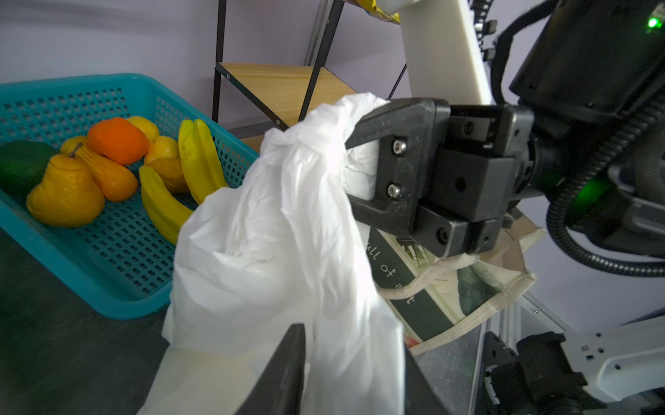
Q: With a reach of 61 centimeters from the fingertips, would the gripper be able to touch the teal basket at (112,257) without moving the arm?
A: Yes.
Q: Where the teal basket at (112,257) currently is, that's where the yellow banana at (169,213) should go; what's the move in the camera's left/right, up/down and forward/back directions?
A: Left: 7.4 centimeters / down: 5.4 centimeters / back: 0.4 centimeters.
